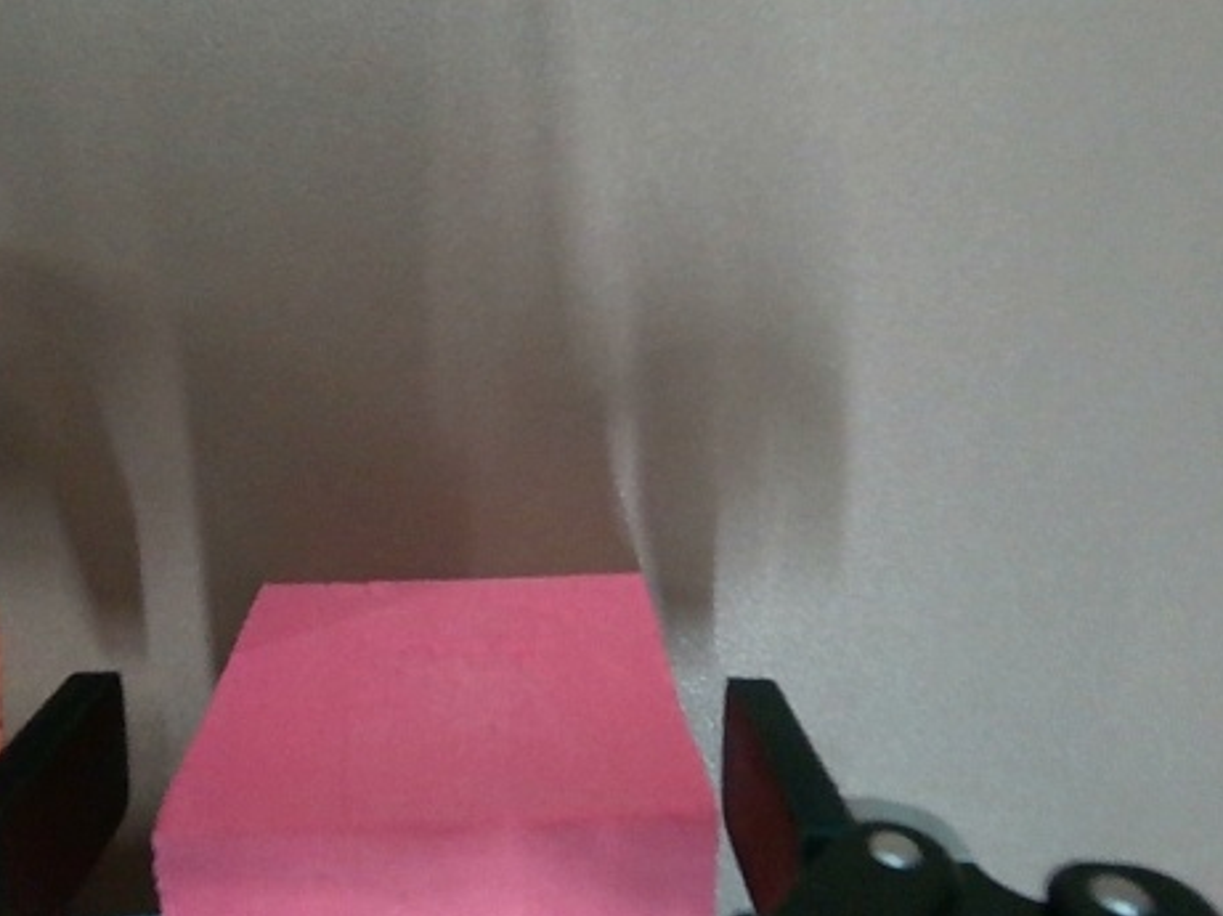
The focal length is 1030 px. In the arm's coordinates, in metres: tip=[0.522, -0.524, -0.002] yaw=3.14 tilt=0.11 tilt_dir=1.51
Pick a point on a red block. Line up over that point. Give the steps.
Red block: pixel (441, 765)
Spot straight below the gripper: (426, 721)
Error right in the picture ≈ 0.006 m
Error up in the picture ≈ 0.023 m (as if seen from straight overhead; perspective puts the point's pixel below the landing spot)
Picture right, in the arm's axes = (cos(yaw), sin(yaw)) = (cos(3.14), sin(3.14)) = (-1.000, 0.002)
Picture up, in the arm's axes = (-sin(yaw), cos(yaw)) = (-0.002, -1.000)
Move = error right × picture right + error up × picture up = 0.006 × (-1.000, 0.002) + 0.023 × (-0.002, -1.000) = (-0.006, -0.023) m
Goal = tip + move = (0.522, -0.524) + (-0.006, -0.023) = (0.516, -0.547) m
Length of the move = √((-0.006)² + (-0.023)²) = 0.024 m
Lined up before the move (within 0.02 m)? 0.024 ≥ 0.02, so no
